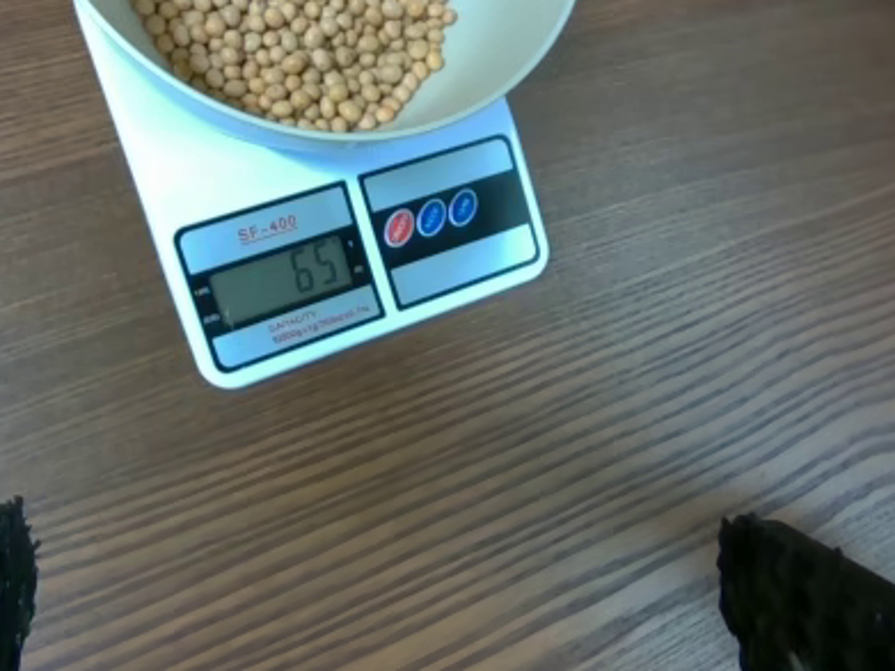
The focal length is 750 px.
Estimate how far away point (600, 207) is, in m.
0.34
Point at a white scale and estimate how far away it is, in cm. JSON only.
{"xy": [326, 248], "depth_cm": 28.6}
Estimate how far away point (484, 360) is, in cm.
31.9
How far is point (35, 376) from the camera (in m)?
0.27
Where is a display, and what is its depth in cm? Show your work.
Position in the image: (284, 278)
Opposite edges: (218, 303), (345, 256)
Apparent size = sqrt((345 - 218)^2 + (303 - 256)^2) = 135 px
Physical size ≈ 5.1 cm
Distance = focal length * physical size / apparent size = 750 * 5.1 / 135 = 28.3 cm
